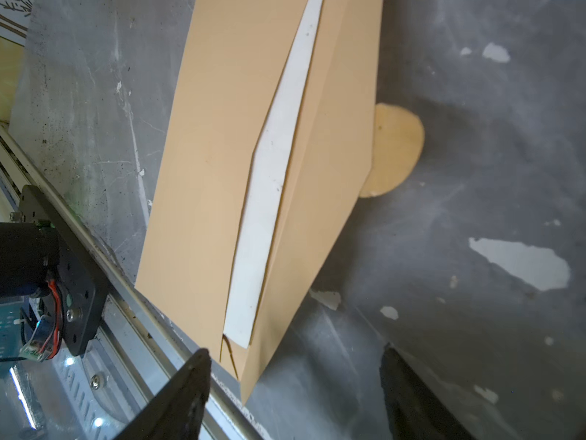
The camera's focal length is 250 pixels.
Question: how far r the fingers from the white inner strip seen at x=270, y=198
In millimetres, please.
Answer: 71

